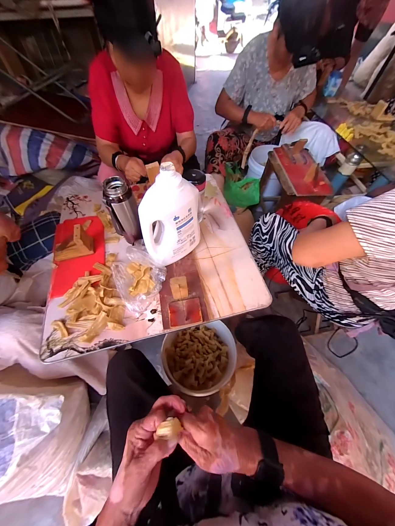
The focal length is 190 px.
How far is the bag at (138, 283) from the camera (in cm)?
51.8
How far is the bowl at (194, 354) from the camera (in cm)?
75.0
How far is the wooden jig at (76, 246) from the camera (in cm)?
59.0
